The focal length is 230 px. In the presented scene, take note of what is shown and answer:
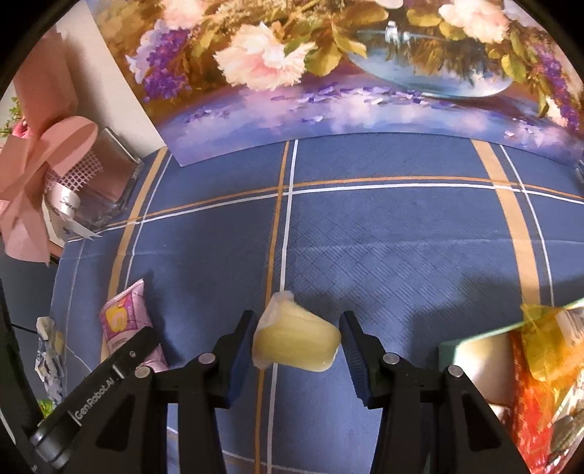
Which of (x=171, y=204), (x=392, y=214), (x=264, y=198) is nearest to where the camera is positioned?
(x=392, y=214)

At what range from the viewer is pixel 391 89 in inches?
5.68

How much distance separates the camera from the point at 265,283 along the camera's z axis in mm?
164

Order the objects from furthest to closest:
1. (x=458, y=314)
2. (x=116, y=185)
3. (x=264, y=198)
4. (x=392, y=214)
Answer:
(x=116, y=185) → (x=264, y=198) → (x=392, y=214) → (x=458, y=314)

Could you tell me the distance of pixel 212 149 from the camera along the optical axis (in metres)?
0.229

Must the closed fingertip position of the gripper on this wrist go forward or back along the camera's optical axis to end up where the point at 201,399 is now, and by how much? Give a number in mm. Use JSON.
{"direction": "back", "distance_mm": 72}

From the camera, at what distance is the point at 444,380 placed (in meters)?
0.061

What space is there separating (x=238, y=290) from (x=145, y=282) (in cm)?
12.4

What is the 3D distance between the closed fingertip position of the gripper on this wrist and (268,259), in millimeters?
58

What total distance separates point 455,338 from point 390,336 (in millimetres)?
48

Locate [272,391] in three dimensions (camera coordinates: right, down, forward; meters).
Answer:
(-0.016, 0.093, 0.134)

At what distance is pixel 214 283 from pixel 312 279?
0.082 meters

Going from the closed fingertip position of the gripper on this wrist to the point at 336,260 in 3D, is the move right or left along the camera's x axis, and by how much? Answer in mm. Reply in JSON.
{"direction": "right", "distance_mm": 28}

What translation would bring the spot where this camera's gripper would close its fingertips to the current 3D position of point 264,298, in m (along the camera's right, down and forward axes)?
(-0.024, -0.006, 0.031)

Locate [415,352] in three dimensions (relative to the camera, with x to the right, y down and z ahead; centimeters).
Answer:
(7.6, 6.1, 11.9)

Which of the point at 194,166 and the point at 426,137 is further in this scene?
the point at 194,166

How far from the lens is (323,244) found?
163 millimetres

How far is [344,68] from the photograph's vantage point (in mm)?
137

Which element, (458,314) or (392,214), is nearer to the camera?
(458,314)

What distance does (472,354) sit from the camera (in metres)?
0.095

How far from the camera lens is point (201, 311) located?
0.170 meters

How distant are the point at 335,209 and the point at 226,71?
0.166 meters

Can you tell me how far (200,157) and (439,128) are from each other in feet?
0.893

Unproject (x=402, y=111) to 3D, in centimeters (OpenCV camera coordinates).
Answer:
(10.1, -13.7, 16.1)

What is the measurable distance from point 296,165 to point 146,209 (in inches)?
8.22

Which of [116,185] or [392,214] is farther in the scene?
[116,185]

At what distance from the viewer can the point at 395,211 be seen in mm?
156
